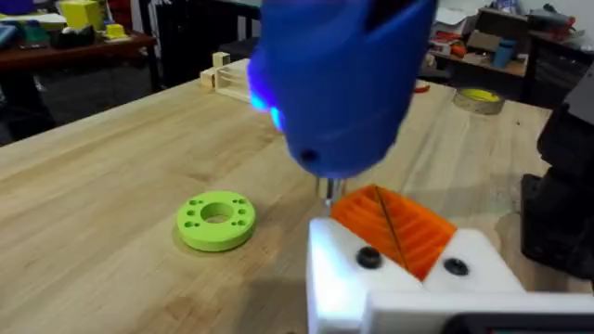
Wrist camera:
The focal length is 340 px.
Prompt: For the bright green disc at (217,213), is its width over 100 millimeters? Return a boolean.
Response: False

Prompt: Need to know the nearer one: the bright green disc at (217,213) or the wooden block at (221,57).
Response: The bright green disc

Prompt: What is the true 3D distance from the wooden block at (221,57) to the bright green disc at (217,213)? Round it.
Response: ~19 inches

